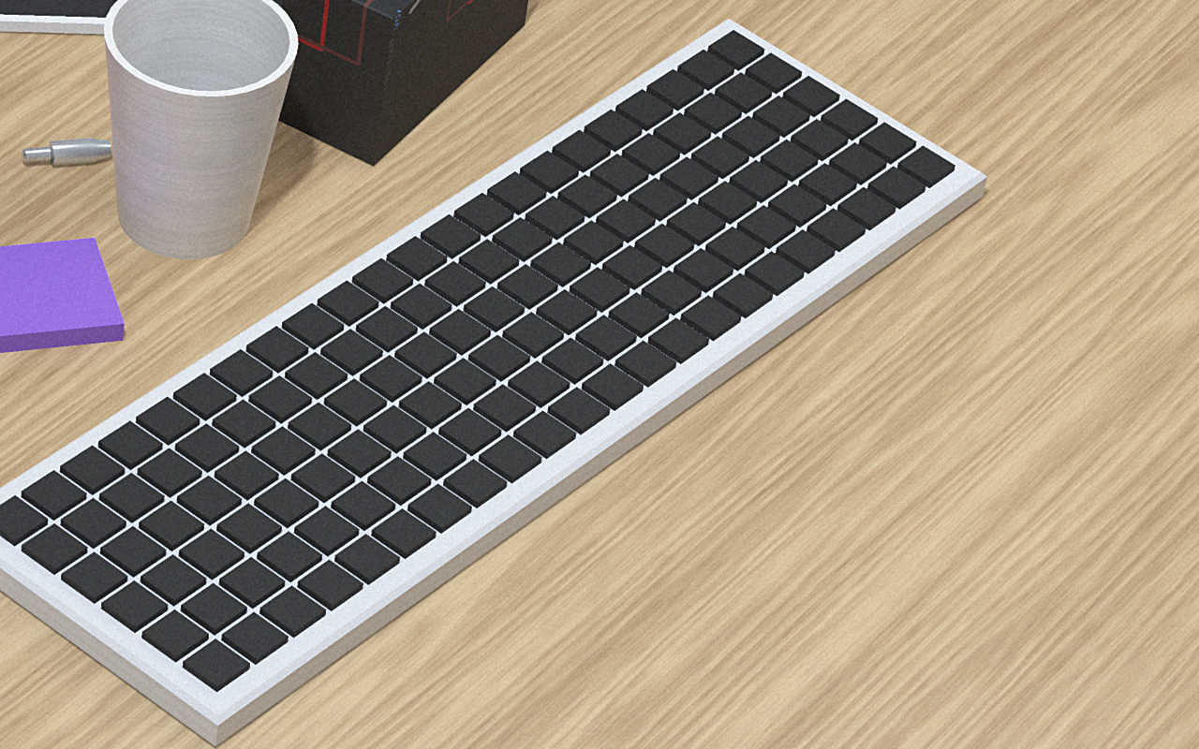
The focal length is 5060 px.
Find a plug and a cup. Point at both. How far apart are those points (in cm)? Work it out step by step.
Plug: pixel (69, 152), depth ≈ 190.2 cm
Cup: pixel (194, 116), depth ≈ 182.0 cm
Gap in the image plane ≈ 5.4 cm
Depth gap = 190.2 − 182.0 = 8.2 cm
Total distance = √(gap in the image plane² + depth gap²) = √(5.4² + 8.2²) = 9.8 cm
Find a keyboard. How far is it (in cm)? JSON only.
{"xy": [464, 376], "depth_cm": 182.2}
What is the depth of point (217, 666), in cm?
169.7
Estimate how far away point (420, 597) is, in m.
1.754
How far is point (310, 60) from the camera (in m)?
1.917
